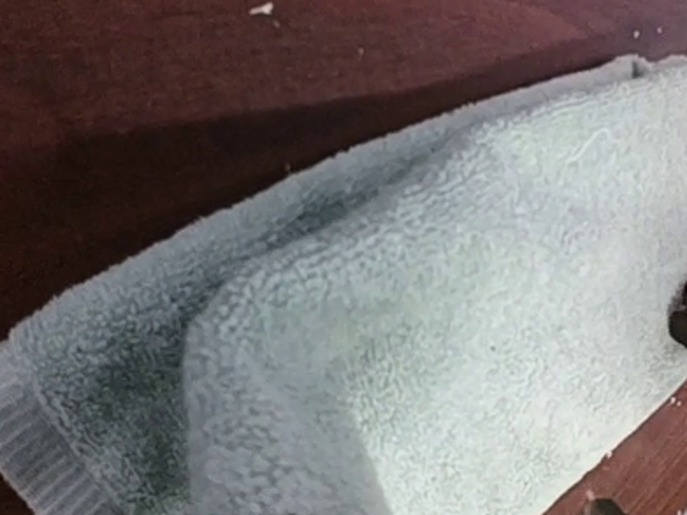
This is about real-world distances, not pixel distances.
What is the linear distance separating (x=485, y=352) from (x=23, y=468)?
0.406 ft

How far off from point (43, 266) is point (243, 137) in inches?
1.96

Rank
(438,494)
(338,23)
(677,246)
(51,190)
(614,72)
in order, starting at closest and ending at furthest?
(51,190) → (338,23) → (438,494) → (614,72) → (677,246)

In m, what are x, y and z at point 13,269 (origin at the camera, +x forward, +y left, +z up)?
(0.102, 0.064, -0.003)

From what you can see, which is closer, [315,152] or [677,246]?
[315,152]

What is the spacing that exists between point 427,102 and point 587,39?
0.080 m

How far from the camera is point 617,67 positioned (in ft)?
0.608

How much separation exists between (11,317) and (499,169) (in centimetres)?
12.6

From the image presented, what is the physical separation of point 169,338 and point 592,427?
0.161m

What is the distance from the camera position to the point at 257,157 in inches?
5.00

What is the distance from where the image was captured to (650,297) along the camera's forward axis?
214 millimetres

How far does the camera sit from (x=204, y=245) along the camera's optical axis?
118 millimetres

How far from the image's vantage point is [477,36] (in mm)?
157

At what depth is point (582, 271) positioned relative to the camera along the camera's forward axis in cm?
18.9

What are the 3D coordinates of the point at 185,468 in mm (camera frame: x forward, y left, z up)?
(121, 35, -45)

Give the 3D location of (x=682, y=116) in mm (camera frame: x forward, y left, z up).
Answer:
(212, -140, 58)

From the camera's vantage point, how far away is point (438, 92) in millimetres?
152

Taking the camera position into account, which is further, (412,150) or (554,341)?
(554,341)

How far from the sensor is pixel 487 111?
0.523 ft

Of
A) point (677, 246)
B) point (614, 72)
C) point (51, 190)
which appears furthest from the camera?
point (677, 246)

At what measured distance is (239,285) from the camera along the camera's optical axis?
11.5 cm

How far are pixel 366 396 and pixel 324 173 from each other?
0.053 m
